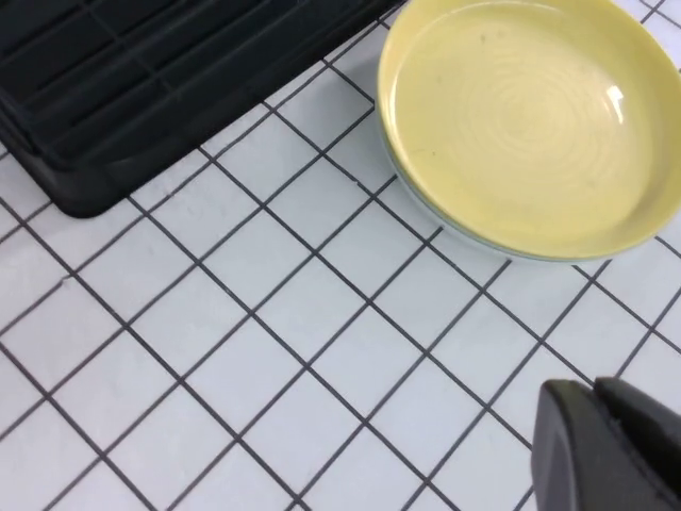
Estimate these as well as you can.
quick check: the point at x=646, y=442 or the point at x=101, y=319 closer to cam? Format: JSON
=> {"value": "point at x=646, y=442"}
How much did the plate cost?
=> Can't tell from the photo.
What's the depth to the plate at x=532, y=118, in centimetres? Format: JSON
=> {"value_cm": 41.0}
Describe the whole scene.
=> A white surface with a grid of dark lines fills most of the view. A round, empty yellow plate is at the upper right, and part of a black ribbed tray-like object is at the upper left. Dark gripper parts show at the lower right.
Camera distance of the point at x=370, y=154, in centimetres? Format: JSON
=> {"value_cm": 43.4}
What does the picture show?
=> A yellow plate and a black ribbed tray-like object sit on a white surface with a grid of dark lines.
